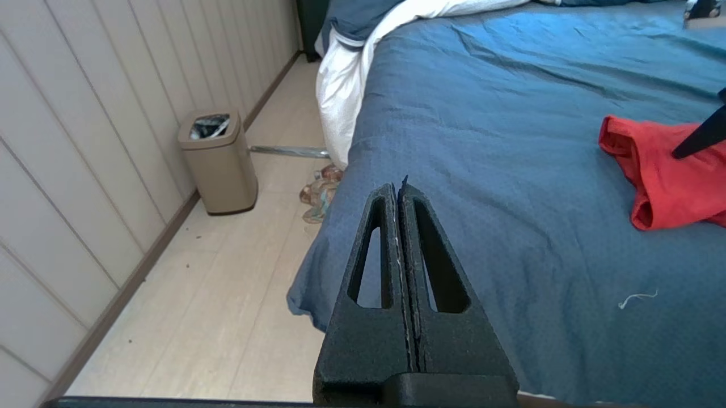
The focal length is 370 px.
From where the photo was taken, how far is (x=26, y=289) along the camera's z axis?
0.655m

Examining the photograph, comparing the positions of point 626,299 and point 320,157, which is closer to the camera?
point 626,299

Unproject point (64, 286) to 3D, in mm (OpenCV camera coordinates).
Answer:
(-587, 150, 721)

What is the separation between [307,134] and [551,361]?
118.8 cm

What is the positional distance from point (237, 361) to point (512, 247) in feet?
2.036

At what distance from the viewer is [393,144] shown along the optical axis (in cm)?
42.7

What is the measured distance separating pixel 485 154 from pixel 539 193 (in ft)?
0.242

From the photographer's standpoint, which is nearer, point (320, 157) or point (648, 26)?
point (648, 26)

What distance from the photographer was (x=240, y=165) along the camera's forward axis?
3.328ft

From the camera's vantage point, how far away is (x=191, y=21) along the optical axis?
1.066 m

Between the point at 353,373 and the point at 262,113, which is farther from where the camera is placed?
the point at 262,113

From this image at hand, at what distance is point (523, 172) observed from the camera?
1.278 ft

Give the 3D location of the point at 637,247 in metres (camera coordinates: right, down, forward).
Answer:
(0.251, 0.034, 0.338)

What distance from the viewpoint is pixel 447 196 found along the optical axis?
36.7cm

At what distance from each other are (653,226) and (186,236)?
1.008m

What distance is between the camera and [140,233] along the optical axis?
2.973 feet

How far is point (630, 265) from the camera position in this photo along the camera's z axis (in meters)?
0.334
